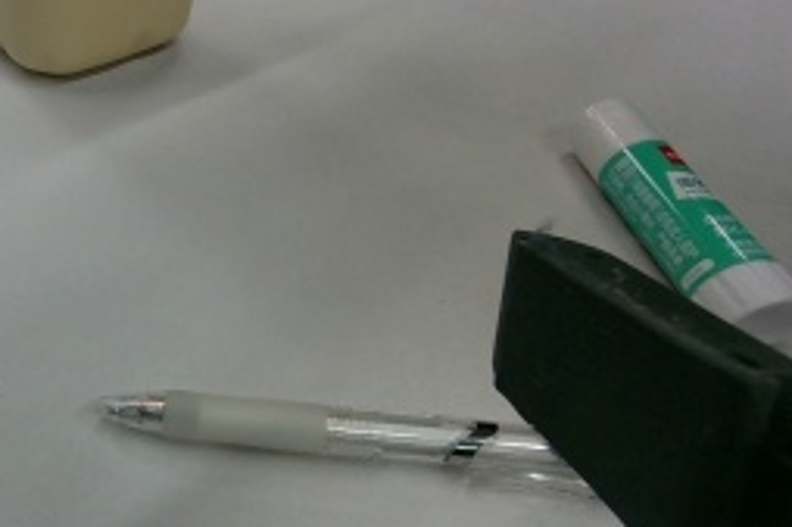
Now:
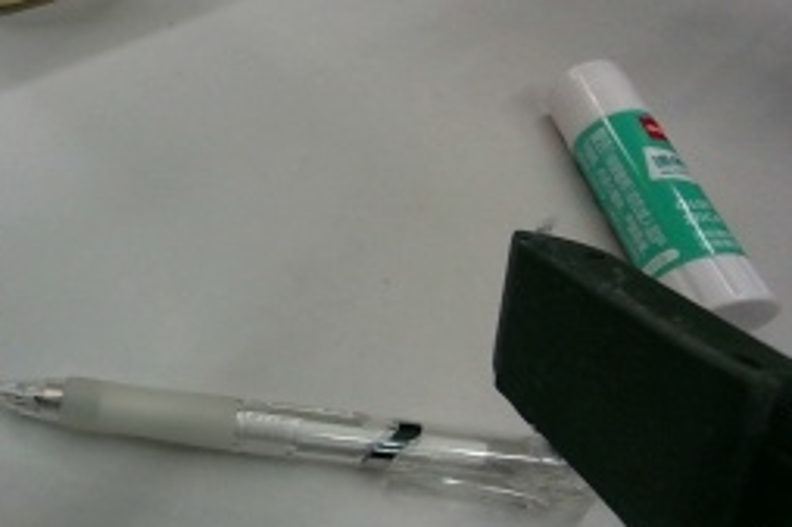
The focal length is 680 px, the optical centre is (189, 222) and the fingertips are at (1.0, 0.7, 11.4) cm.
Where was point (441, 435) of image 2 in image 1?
[516, 433]
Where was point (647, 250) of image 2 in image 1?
[682, 262]
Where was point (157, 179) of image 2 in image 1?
[218, 218]
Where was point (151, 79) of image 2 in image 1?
[204, 133]
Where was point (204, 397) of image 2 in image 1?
[295, 405]
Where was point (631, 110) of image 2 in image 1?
[649, 140]
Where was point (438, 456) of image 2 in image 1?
[516, 453]
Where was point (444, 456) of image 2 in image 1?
[521, 453]
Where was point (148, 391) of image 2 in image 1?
[244, 401]
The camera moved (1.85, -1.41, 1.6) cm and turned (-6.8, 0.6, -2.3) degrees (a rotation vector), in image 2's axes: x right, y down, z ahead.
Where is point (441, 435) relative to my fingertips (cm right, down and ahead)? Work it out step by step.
In image 1: (516, 433)
Lens distortion: small
Without the rotation = (516, 433) rotated by (6.8, -0.6, 2.3) degrees = (491, 359)
Parallax in y = 359 - 435 = -76 px
Pixels from centre = 359 - 222 = 137 px
Depth = (focal length * move down - pixels from centre * move ahead) / parallax = (680 * (-1.41) - 137 * 1.6) / (-76) = (-958.8 - 219.2) / (-76) = -1178 / (-76) = 15.5 cm
Right of the camera = (x - centre x) * depth / focal length = (441 - 189) * 15.5 / 680 = 5.7 cm
Down from the camera = (y - centre y) * depth / focal length = (435 - 222) * 15.5 / 680 = 4.9 cm
From the fingertips = (right, down, depth) - fingertips = (5.7, 4.9, 15.5) - (1.0, 0.7, 11.4) = (4.7, 4.2, 4.1) cm
Between the fingers? no
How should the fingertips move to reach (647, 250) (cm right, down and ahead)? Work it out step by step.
In image 1: (682, 262)
Lens distortion: small
Without the rotation = (682, 262) rotated by (6.8, -0.6, 2.3) degrees = (670, 201)
Parallax in y = 201 - 250 = -49 px
Pixels from centre = 201 - 222 = -21 px
Depth = (focal length * move down - pixels from centre * move ahead) / parallax = (680 * (-1.41) - (-21) * 1.6) / (-49) = (-958.8 - (-33.6)) / (-49) = -925.2 / (-49) = 18.9 cm
Right of the camera: about 12.9 cm
Down from the camera: about 0.8 cm
From the fingertips = (right, down, depth) - fingertips = (12.9, 0.8, 18.9) - (1.0, 0.7, 11.4) = (11.9, 0.1, 7.5) cm
Between the fingers? no
